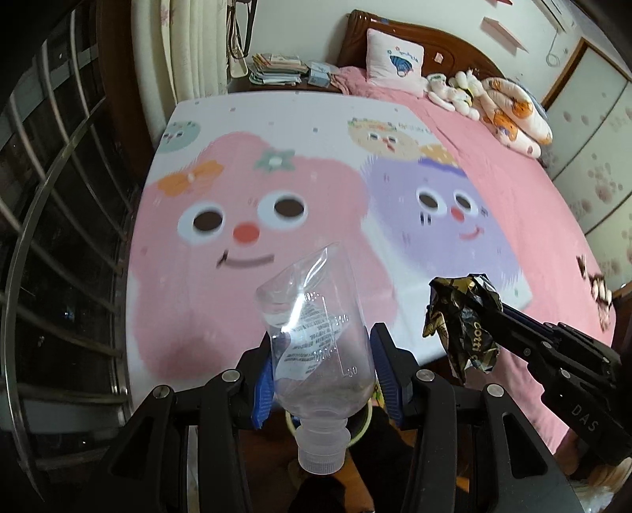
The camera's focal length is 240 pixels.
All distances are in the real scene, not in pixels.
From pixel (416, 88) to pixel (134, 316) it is 163 centimetres.
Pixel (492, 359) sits 11 centimetres from the camera.
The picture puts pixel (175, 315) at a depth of 21 centimetres.
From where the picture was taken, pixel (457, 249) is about 34 centimetres away.
